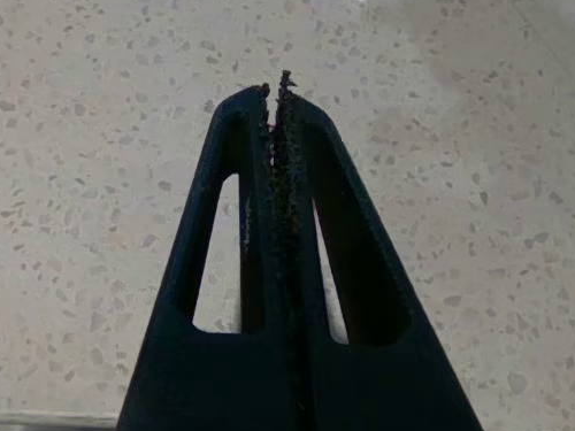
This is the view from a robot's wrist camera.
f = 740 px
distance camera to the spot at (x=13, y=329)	20.1 cm
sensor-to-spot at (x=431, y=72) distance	25.0 cm
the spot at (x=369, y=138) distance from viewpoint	23.8 cm
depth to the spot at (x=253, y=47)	24.3 cm
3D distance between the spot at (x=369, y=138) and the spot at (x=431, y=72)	3.4 cm
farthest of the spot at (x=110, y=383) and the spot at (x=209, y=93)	the spot at (x=209, y=93)
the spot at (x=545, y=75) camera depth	25.6 cm
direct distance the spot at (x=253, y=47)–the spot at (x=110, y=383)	11.7 cm
